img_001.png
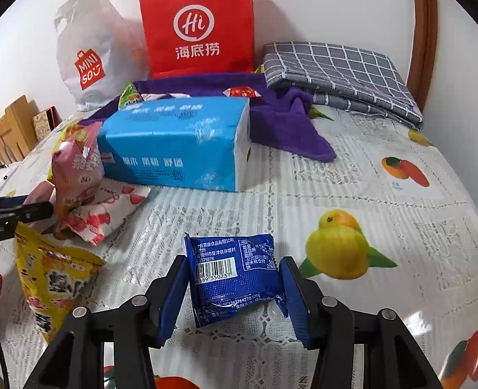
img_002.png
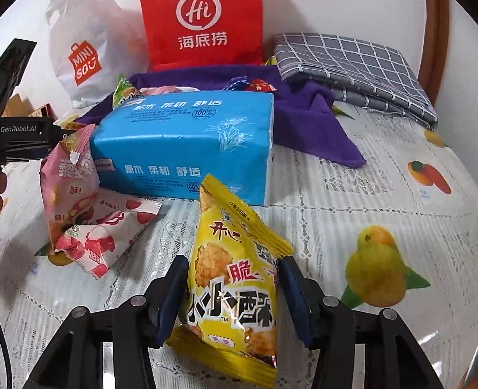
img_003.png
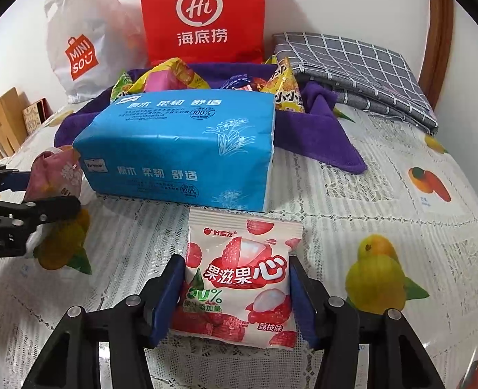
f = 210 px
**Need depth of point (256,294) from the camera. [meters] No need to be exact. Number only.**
0.09

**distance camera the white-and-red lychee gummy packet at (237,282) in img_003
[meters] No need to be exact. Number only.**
0.10

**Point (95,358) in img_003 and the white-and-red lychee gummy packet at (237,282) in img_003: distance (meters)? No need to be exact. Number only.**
0.08

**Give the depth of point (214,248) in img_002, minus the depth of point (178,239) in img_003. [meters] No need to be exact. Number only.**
-0.04

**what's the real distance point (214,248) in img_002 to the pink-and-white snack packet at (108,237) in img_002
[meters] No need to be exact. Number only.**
0.08

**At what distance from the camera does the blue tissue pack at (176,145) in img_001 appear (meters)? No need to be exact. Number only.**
0.16

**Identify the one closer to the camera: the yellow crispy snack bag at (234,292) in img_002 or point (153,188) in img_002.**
yellow crispy snack bag at (234,292) in img_002

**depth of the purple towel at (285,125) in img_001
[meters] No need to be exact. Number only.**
0.22

